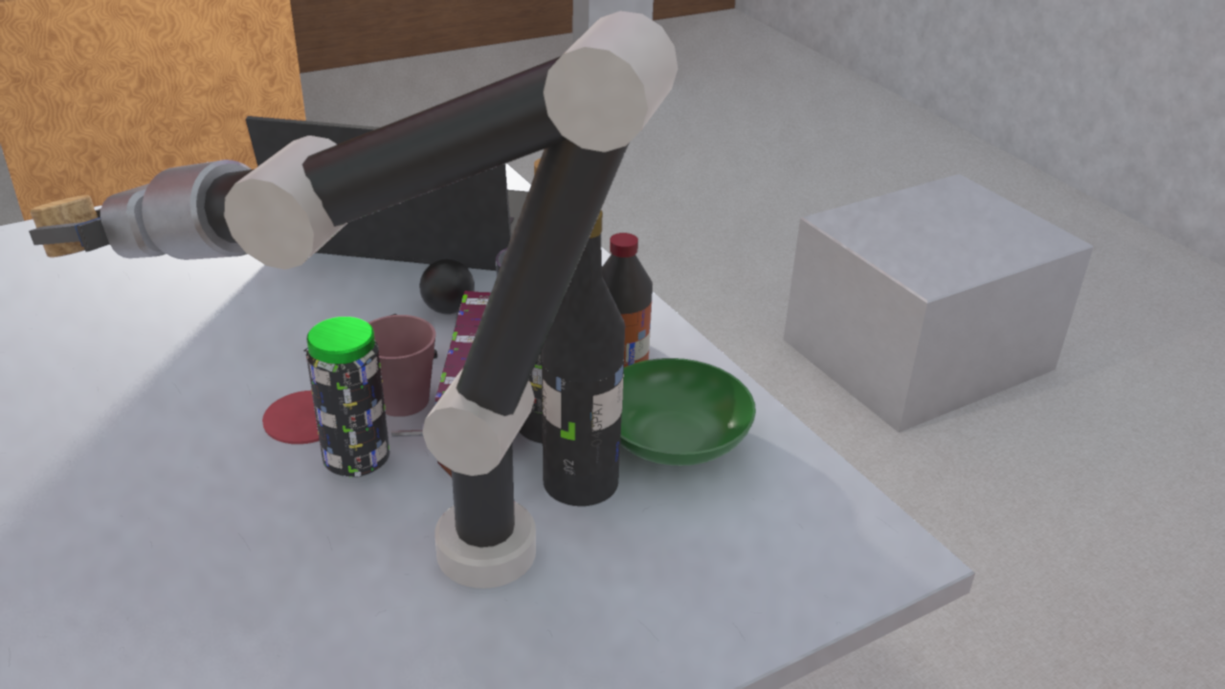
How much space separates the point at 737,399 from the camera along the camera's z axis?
1183 millimetres

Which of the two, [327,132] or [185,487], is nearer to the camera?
[185,487]

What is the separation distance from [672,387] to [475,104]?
21.57 inches

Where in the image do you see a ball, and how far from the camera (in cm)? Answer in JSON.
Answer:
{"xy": [445, 285], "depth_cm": 131.3}

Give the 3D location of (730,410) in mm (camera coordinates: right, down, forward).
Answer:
(126, 70, 1185)

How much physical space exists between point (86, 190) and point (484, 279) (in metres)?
1.235

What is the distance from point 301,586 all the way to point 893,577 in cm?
53.3

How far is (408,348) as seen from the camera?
1.213m

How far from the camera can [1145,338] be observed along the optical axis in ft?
9.816

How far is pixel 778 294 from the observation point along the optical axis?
312.6 cm

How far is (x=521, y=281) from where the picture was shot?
81.3 cm

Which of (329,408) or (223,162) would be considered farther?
(329,408)

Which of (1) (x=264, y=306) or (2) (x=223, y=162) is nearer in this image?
(2) (x=223, y=162)

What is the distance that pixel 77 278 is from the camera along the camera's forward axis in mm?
1400

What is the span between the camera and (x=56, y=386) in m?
1.217

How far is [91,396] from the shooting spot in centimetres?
120.3

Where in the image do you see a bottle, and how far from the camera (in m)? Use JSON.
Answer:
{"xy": [583, 387], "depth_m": 1.000}

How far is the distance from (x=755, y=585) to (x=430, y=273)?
0.558 meters

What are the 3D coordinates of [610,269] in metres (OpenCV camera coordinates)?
(-0.003, -0.079, 1.165)
